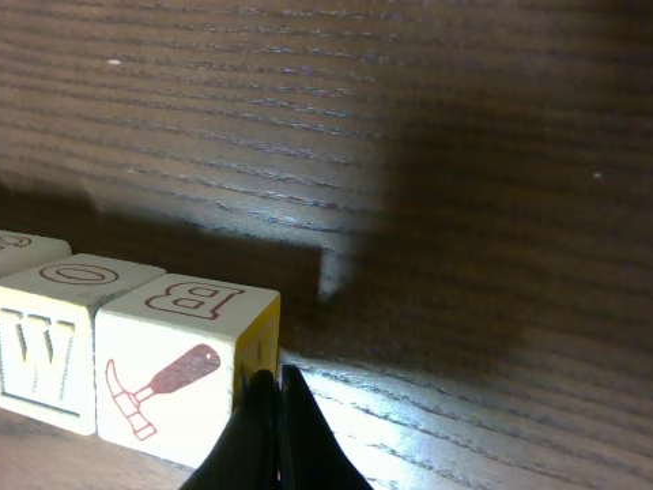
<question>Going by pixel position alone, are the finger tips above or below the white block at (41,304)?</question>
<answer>below</answer>
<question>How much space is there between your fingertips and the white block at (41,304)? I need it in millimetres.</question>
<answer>51 millimetres</answer>
